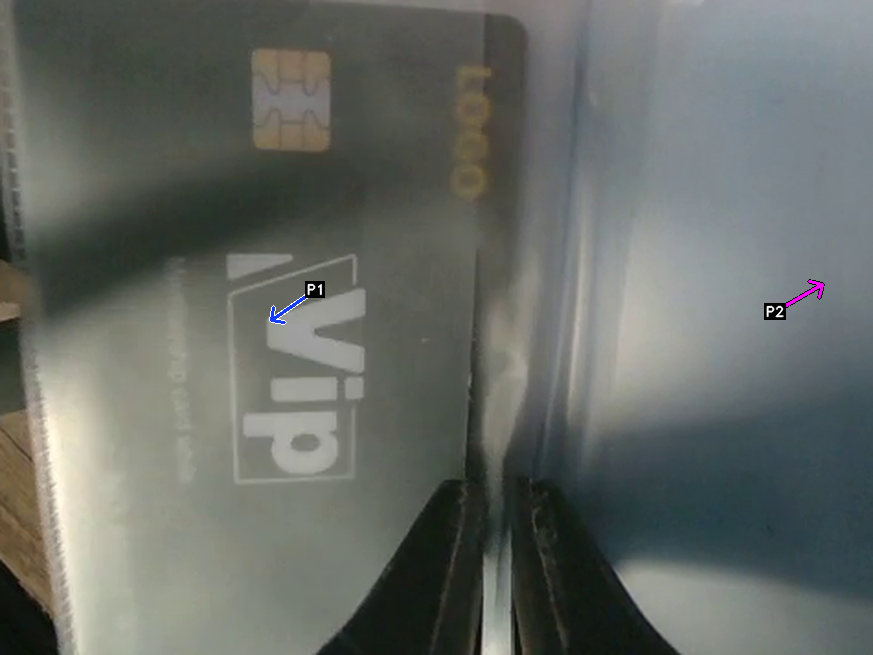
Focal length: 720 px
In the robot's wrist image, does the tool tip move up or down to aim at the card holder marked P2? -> up
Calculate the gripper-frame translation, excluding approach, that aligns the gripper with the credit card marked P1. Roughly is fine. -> left by 3 centimeters, up by 3 centimeters
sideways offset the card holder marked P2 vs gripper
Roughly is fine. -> right by 3 centimeters
